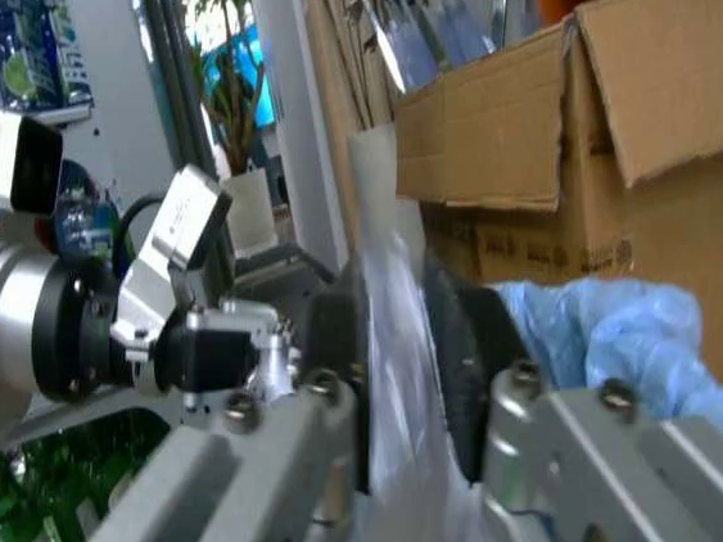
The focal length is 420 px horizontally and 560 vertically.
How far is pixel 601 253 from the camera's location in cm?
58.0

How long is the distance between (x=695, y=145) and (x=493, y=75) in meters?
0.271

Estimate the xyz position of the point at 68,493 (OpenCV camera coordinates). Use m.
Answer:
(-0.385, 0.220, 0.525)

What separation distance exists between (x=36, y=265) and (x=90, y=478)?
16.05 inches

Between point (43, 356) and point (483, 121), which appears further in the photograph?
point (483, 121)

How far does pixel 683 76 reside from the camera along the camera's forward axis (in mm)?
528

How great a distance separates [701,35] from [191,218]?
2.120 feet

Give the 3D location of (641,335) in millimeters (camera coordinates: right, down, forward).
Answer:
(104, 18, 156)

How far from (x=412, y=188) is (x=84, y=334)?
787mm

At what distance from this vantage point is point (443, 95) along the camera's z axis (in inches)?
30.87

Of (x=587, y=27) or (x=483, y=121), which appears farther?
(x=483, y=121)

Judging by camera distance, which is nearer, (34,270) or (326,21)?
(34,270)

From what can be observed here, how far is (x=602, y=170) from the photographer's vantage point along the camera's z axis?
0.563 m

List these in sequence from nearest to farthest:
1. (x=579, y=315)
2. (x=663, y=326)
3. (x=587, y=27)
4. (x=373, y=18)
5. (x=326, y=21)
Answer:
(x=663, y=326) → (x=579, y=315) → (x=587, y=27) → (x=373, y=18) → (x=326, y=21)

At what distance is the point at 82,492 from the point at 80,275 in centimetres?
41.9

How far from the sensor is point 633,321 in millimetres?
159

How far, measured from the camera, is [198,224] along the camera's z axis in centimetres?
23.6

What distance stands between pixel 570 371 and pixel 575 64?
0.450m

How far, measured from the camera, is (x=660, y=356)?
0.146 m

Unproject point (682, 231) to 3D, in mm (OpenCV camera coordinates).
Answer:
(465, -42, 610)

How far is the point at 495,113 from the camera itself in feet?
2.170

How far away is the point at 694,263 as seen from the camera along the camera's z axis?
62.4 cm

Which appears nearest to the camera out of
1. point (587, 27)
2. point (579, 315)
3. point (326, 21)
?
point (579, 315)
